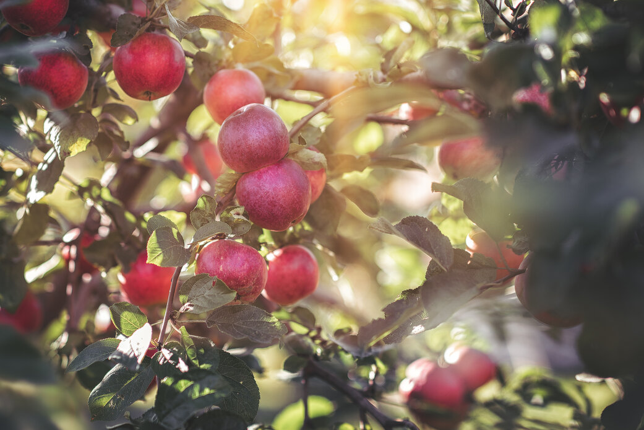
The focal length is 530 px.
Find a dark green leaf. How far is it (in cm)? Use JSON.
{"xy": [246, 323], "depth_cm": 50.6}
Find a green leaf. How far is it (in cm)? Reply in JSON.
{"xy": [420, 237], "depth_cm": 50.9}
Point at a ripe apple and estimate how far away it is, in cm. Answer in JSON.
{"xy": [275, 195], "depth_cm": 52.8}
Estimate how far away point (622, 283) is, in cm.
36.8
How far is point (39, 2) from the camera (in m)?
0.528
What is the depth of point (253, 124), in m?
0.538
